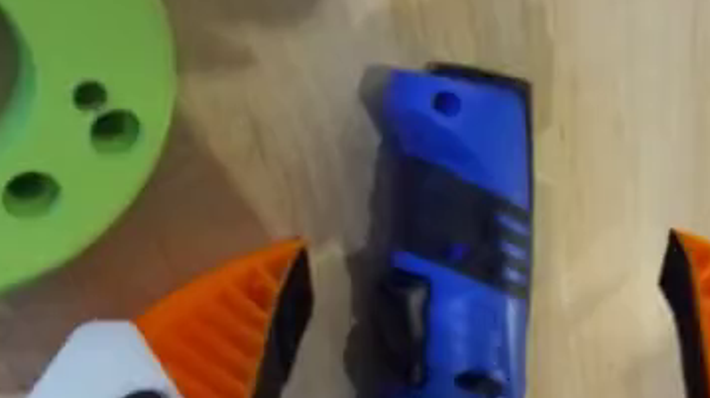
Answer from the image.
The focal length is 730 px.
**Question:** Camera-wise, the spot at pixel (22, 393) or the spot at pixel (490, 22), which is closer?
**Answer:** The spot at pixel (22, 393)

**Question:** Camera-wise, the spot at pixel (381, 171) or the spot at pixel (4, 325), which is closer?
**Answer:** The spot at pixel (4, 325)

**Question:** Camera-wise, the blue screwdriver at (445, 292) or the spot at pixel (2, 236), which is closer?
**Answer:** The spot at pixel (2, 236)

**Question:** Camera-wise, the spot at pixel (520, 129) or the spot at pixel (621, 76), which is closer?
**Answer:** The spot at pixel (520, 129)

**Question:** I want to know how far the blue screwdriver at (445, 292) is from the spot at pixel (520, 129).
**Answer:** Around 0.047 m

